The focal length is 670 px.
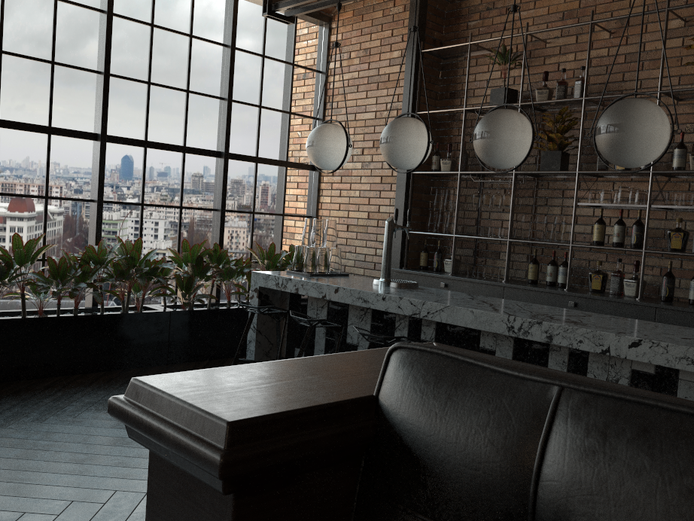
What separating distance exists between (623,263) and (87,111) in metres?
4.55

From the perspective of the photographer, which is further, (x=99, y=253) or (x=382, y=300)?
(x=99, y=253)

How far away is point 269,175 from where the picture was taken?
6906mm

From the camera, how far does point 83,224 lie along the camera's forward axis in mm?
5602

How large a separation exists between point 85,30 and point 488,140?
11.9 feet

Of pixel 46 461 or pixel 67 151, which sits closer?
pixel 46 461

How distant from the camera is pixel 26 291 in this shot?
5.33 m

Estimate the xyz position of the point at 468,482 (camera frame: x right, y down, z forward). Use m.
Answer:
(0.09, 0.17, 0.52)

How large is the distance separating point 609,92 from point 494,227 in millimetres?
1413

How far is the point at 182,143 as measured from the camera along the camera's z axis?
618 centimetres

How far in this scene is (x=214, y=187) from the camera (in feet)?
21.2

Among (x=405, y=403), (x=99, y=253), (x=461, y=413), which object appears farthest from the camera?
(x=99, y=253)

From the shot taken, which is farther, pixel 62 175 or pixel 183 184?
pixel 183 184

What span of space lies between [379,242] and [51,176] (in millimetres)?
3046

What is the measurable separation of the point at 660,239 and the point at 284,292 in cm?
290

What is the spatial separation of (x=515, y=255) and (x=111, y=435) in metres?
3.75

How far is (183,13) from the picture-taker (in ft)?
19.9

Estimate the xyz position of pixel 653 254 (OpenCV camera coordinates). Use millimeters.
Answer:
(2359, -49, 5149)

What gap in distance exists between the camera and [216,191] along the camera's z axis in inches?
255

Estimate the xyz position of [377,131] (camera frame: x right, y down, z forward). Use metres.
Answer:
(0.31, -1.29, 6.69)

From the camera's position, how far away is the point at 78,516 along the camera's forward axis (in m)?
2.81

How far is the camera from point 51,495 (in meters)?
2.99

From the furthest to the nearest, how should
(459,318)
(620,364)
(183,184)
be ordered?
(183,184), (459,318), (620,364)
